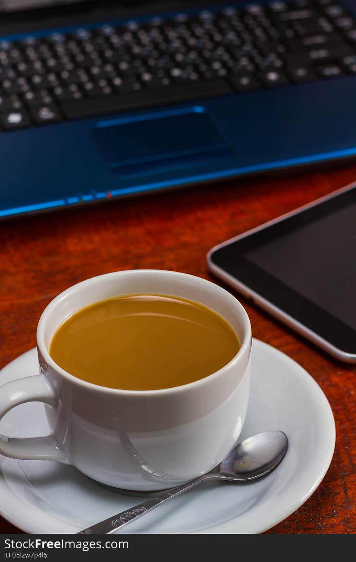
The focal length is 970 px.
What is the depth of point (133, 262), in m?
0.547
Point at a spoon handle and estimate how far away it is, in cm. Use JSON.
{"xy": [142, 508], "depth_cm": 37.4}
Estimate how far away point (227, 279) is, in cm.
51.1
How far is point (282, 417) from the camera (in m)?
0.418
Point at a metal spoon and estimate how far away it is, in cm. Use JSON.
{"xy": [229, 470], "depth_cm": 39.6}
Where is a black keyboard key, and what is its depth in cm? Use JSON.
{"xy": [147, 99], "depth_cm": 63.5}
